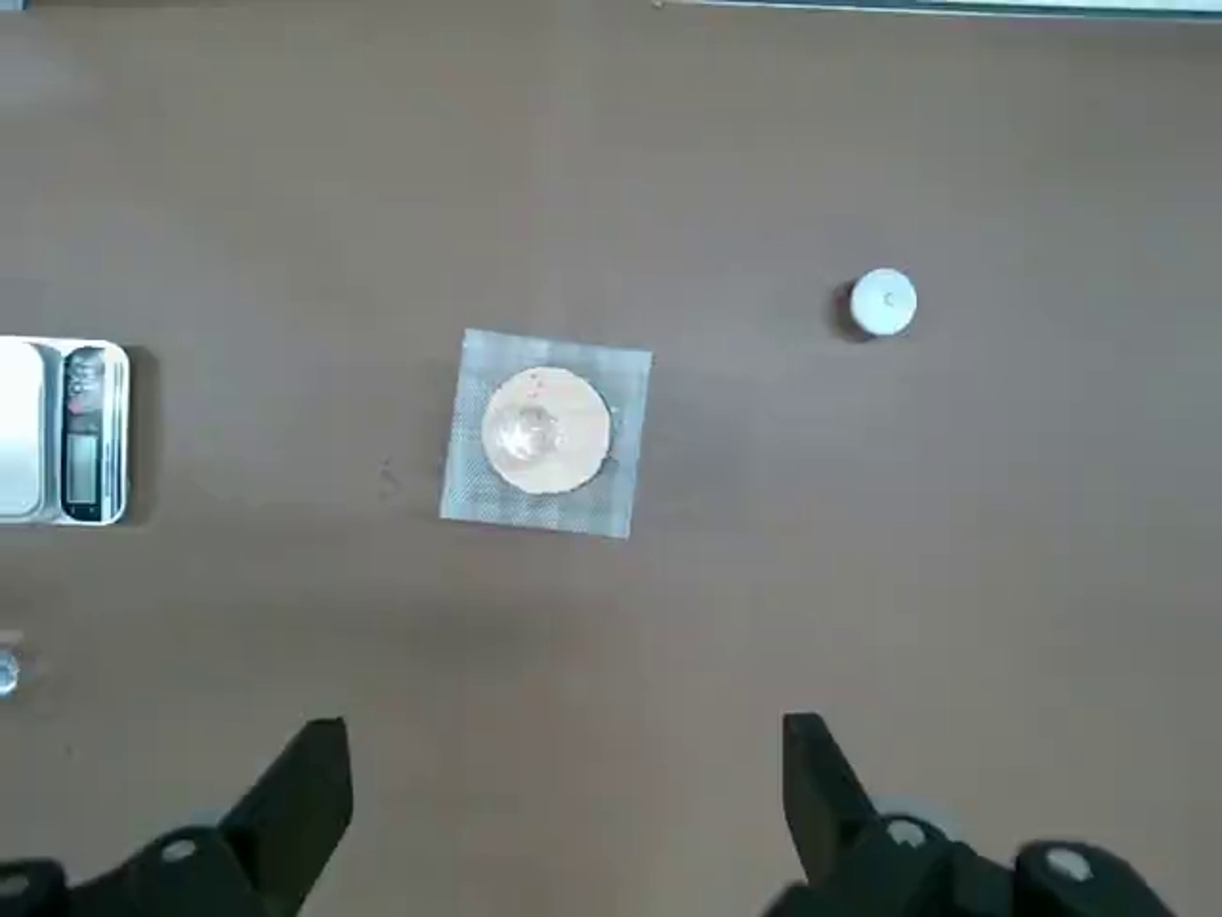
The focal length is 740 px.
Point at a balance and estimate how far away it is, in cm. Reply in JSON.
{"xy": [65, 392], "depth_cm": 57.9}
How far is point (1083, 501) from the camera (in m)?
0.614
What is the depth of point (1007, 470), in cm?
61.3
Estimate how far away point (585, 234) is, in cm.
60.4
